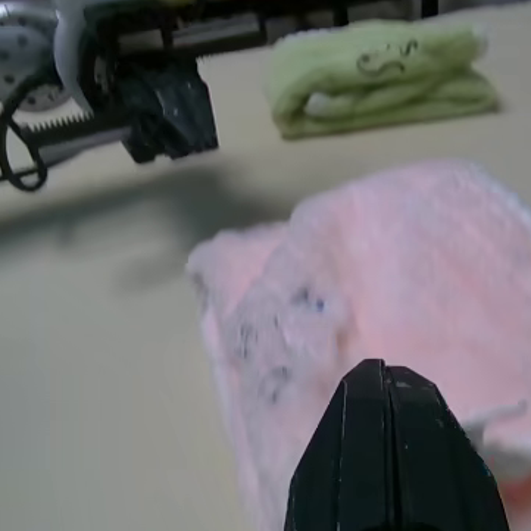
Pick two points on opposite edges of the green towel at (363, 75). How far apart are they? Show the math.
Actual size ≈ 16.0 cm
Edge pixels: (267, 89), (472, 60)
Size in pixels = √((472 − 267)² + (89 − 60)²) = 207 px
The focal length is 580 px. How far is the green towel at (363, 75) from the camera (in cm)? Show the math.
Depth = focal length × actual size ÷ size in pixels = 580 × 16.0 ÷ 207 = 44.8 cm
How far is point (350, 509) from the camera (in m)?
0.08
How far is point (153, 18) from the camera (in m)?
0.26
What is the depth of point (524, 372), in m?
0.16
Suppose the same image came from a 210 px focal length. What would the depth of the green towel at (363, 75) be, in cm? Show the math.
Depth = focal length × actual size ÷ size in pixels = 210 × 16.0 ÷ 207 = 16.2 cm
